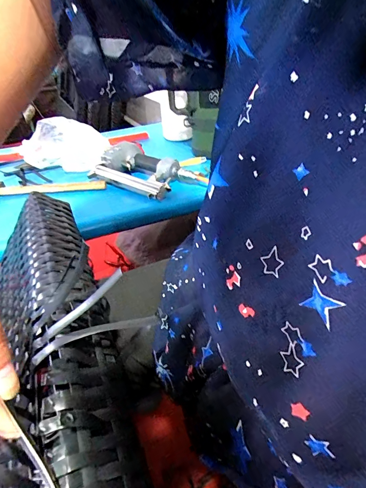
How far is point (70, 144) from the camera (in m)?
0.86
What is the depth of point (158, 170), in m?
0.70
